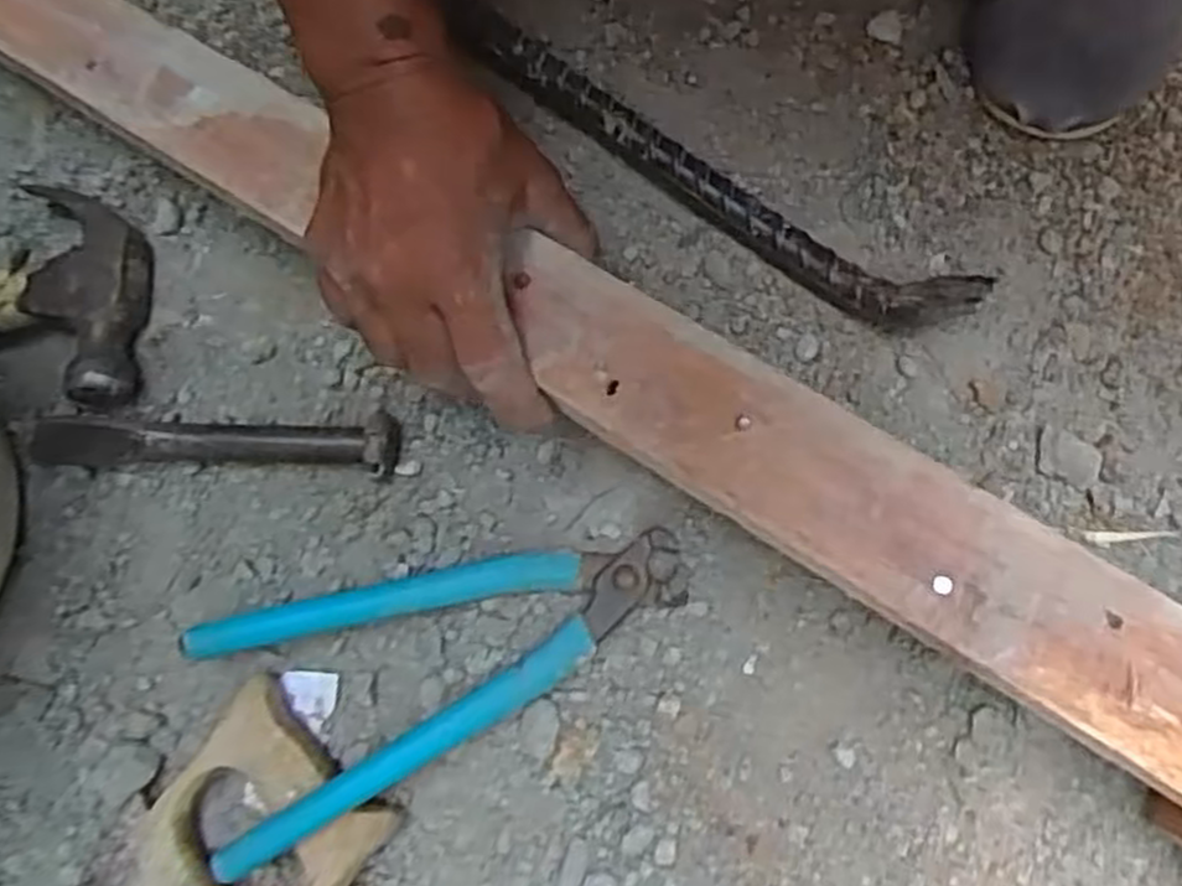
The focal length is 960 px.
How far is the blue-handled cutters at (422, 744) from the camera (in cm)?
42.0
